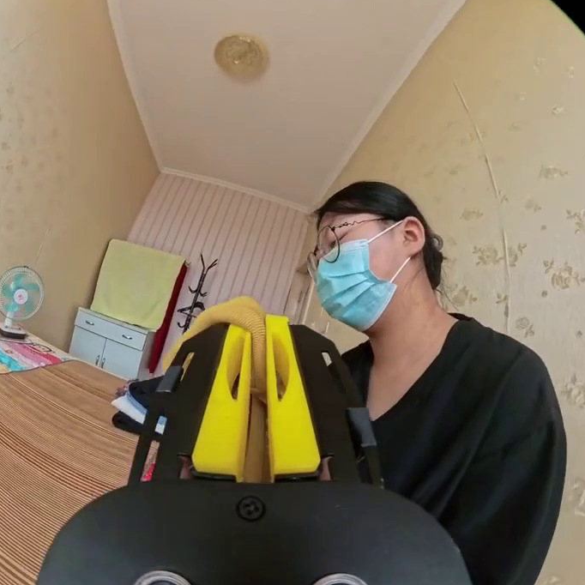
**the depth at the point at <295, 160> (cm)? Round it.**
321 centimeters

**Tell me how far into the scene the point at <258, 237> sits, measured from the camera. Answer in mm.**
3896 millimeters

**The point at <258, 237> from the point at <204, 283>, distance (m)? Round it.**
1.16 meters

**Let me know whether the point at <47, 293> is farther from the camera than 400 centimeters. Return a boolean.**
false

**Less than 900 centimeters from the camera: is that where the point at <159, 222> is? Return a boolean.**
true

